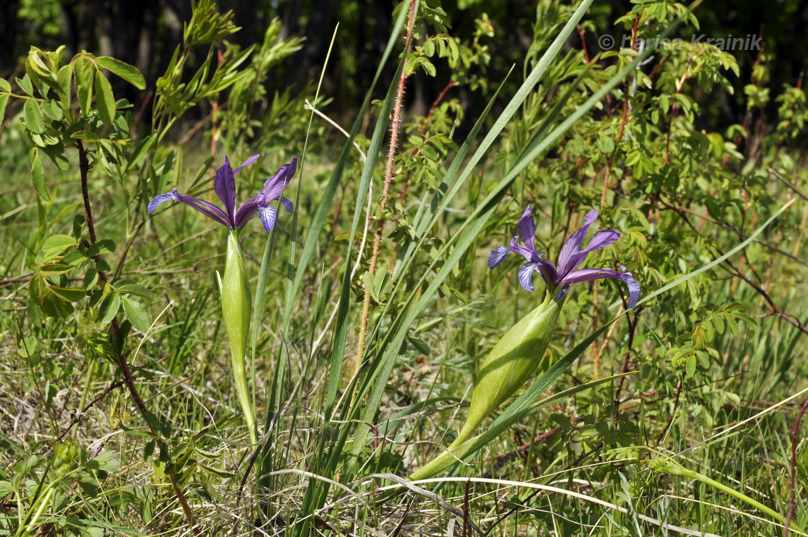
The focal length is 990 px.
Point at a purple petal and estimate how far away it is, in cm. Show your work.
Location: (191, 204)
Edges: (154, 197), (226, 215)
Apparent span = √((226 − 154)² + (215 − 197)²) = 74 px
Real span ≈ 3.5 cm
Depth = focal length × real span / apparent span = 990 × 3.5 / 74 = 46.8 cm
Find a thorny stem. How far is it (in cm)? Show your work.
Location: (621, 123)
Edges: (602, 210), (639, 17)
Apparent span = √((639 − 602)² + (210 − 17)²) = 197 px
Real span ≈ 12.0 cm
Depth = focal length × real span / apparent span = 990 × 12.0 / 197 = 60.3 cm
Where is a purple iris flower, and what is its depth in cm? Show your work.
Location: (564, 257)
Edges: (493, 251), (635, 280)
Apparent span = √((635 − 493)² + (280 − 251)²) = 145 px
Real span ≈ 6.4 cm
Depth = focal length × real span / apparent span = 990 × 6.4 / 145 = 43.7 cm
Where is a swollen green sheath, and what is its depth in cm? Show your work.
Location: (238, 323)
Edges: (231, 233), (252, 441)
Apparent span = √((252 − 231)² + (441 − 233)²) = 209 px
Real span ≈ 9.7 cm
Depth = focal length × real span / apparent span = 990 × 9.7 / 209 = 45.9 cm
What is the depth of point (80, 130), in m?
0.45
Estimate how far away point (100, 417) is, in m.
0.57
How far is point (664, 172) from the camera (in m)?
0.57
